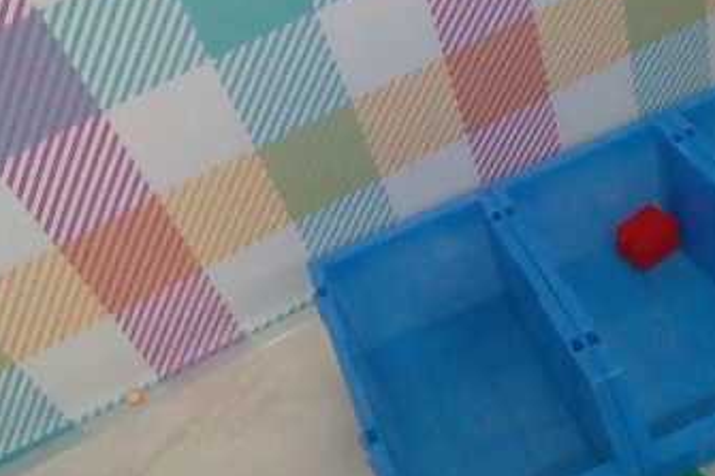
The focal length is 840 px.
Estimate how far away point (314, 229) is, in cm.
75.8
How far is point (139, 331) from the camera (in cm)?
74.4
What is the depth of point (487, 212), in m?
0.636
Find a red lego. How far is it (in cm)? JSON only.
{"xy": [647, 235], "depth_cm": 68.1}
